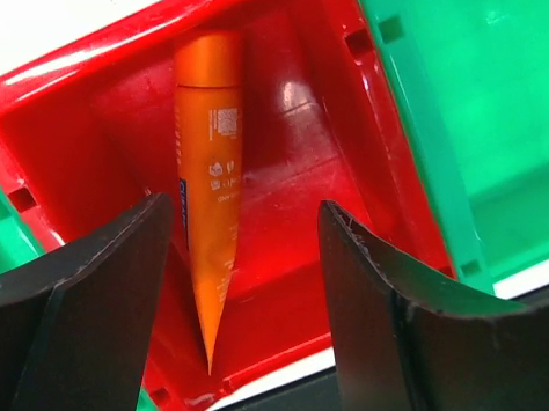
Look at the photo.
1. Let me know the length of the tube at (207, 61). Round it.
14 centimetres
